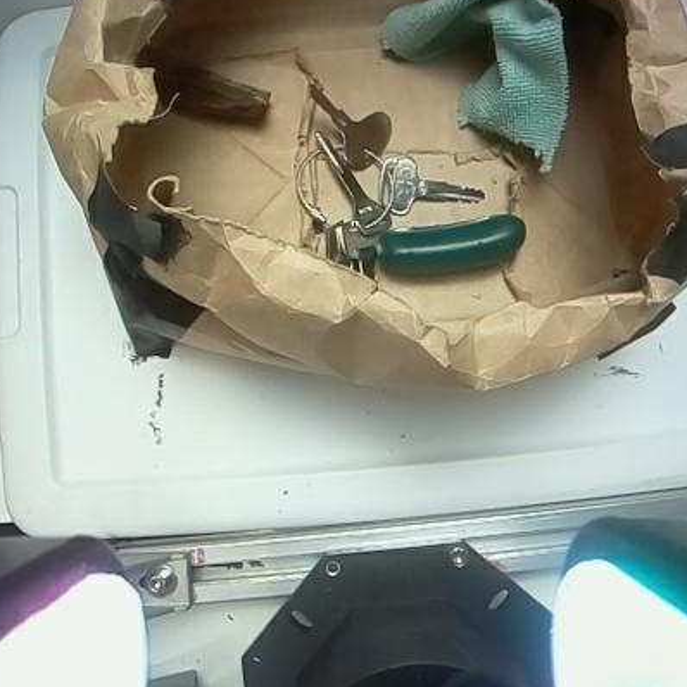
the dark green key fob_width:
0.024 metres
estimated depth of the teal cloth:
0.251 metres
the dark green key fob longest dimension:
0.072 metres
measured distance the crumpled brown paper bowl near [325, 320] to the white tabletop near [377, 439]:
0.124 metres
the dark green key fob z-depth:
0.280 metres
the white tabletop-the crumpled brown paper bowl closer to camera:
The crumpled brown paper bowl
